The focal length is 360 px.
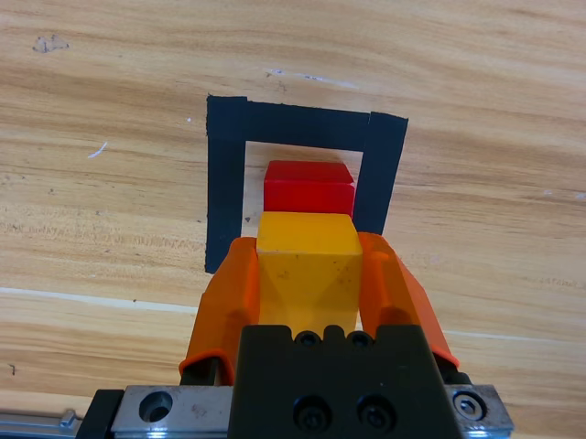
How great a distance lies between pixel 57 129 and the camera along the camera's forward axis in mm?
187

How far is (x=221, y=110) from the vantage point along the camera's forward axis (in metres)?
0.183

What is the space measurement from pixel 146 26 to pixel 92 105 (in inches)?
1.92

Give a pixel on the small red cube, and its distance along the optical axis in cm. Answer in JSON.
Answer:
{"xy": [308, 187], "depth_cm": 15.3}

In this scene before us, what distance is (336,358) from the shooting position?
0.075 meters

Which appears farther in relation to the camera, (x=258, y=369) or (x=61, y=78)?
(x=61, y=78)

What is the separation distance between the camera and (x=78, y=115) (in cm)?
18.4

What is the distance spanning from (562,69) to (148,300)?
0.262m

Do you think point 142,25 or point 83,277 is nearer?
point 142,25

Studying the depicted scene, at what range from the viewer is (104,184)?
0.199 metres

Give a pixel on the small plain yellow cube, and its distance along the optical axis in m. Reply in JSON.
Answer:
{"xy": [306, 265], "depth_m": 0.131}

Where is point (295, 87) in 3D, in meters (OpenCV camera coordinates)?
(0.001, -0.069, 0.178)

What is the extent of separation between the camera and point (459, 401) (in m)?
0.077

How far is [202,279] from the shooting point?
8.78 inches

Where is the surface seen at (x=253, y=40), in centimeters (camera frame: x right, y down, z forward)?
(-1.9, -8.9, 16.9)

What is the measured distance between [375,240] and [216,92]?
0.360 ft

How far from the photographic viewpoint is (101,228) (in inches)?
8.26

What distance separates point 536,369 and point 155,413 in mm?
271

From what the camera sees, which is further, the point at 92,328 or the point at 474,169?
the point at 92,328
